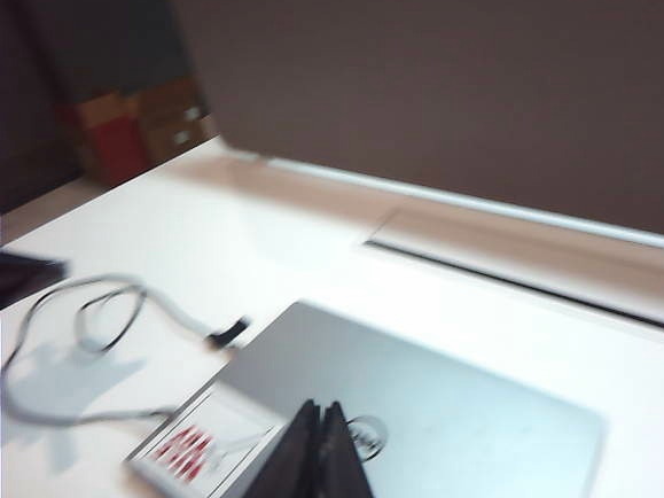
You point straight at the laptop @ [442, 428] after moving 0.059 m right and 0.278 m down.
Looking through the camera, the laptop @ [442, 428] is about 0.418 m away.
